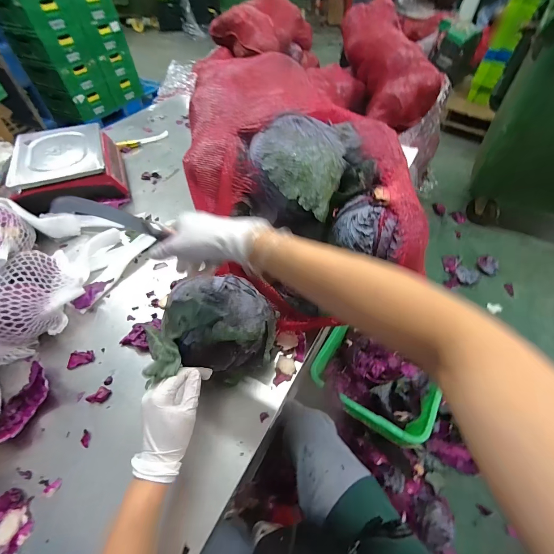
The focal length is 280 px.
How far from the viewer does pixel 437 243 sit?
5.780ft

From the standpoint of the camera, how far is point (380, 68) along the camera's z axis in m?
1.360

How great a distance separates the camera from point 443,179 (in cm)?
205.6

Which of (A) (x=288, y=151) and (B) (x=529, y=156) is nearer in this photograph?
(A) (x=288, y=151)

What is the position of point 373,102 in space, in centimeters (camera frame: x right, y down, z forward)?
(48.6, -87.7, 140.1)

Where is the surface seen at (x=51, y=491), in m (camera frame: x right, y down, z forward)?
(-0.319, 0.303, 0.395)

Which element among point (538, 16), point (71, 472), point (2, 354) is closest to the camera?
point (71, 472)

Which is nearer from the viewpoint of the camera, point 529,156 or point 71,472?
point 71,472

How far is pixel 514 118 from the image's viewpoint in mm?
1374

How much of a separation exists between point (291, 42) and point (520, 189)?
5.240ft

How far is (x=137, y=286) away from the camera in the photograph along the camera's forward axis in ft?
2.000

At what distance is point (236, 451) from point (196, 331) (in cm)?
19.6

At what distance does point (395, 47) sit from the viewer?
1289mm

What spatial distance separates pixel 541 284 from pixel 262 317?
164.1 cm

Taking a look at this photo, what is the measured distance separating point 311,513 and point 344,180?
0.631 metres

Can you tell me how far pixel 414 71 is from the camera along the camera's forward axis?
1.285 metres

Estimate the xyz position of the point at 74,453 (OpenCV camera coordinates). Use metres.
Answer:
(-0.308, 0.268, 0.425)

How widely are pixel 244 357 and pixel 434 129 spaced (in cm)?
158.6

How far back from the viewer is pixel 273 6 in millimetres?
1569

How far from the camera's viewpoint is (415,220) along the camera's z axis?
17.24 inches

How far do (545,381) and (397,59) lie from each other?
1.602 metres

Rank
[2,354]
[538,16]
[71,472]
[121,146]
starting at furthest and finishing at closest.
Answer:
[538,16] → [121,146] → [2,354] → [71,472]

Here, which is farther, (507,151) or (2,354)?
(507,151)
